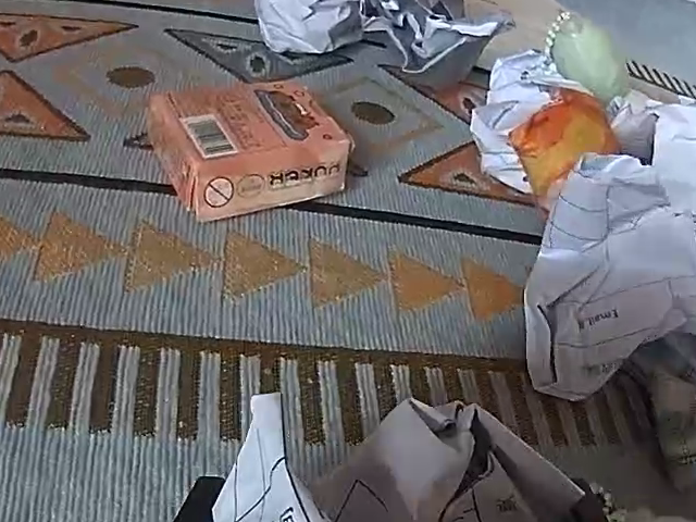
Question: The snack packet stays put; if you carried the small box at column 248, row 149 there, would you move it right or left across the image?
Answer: Right

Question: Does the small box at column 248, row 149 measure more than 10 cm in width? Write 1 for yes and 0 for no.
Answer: 0

